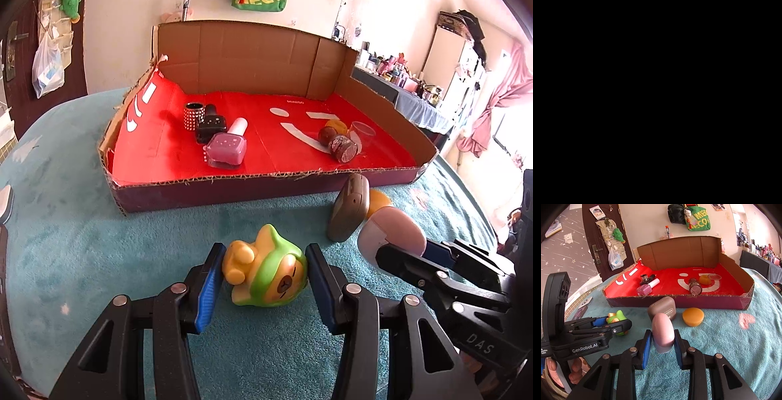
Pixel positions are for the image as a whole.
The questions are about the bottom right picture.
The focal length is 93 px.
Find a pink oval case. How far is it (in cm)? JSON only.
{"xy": [663, 332], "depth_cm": 9.9}
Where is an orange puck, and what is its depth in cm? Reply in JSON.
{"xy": [693, 317], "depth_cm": 14.5}
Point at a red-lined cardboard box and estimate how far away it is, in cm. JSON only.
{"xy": [706, 303], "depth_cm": 15.8}
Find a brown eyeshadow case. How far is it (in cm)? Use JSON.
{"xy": [662, 309], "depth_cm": 14.3}
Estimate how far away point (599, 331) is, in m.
0.099
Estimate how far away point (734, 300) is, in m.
0.127
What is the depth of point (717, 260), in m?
0.293
